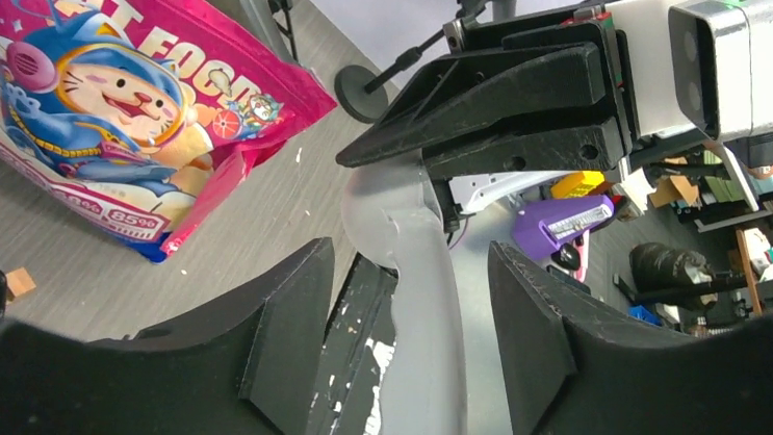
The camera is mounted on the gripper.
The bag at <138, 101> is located 0.279 m from the end effector's fingertips.
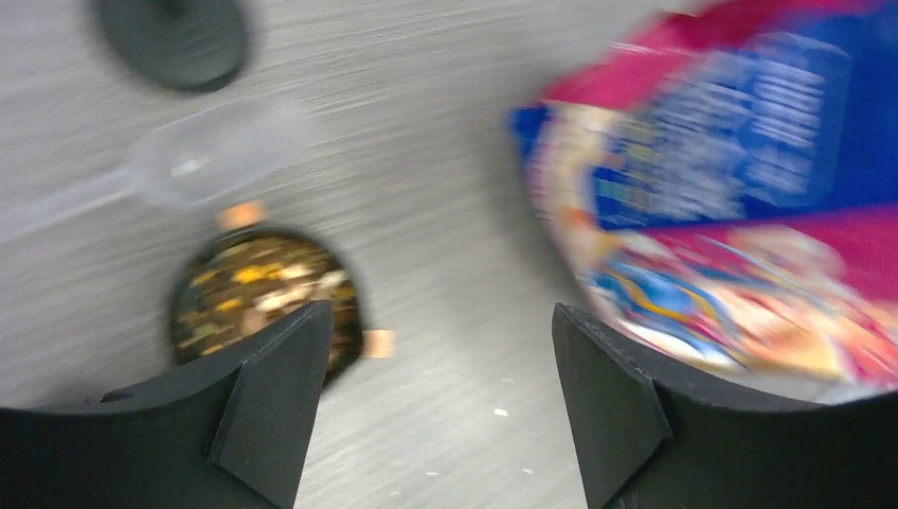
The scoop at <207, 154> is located 0.285 m from the end effector's fingertips.
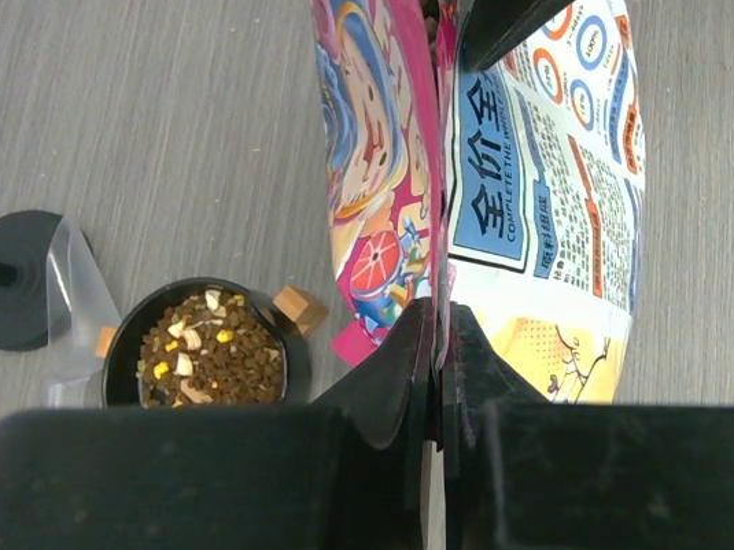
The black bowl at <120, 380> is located 0.335 m from the end effector's fingertips.
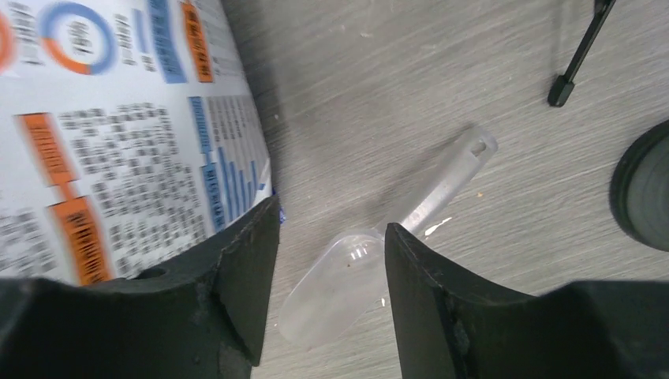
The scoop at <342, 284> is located 0.189 m from the end effector's fingertips.
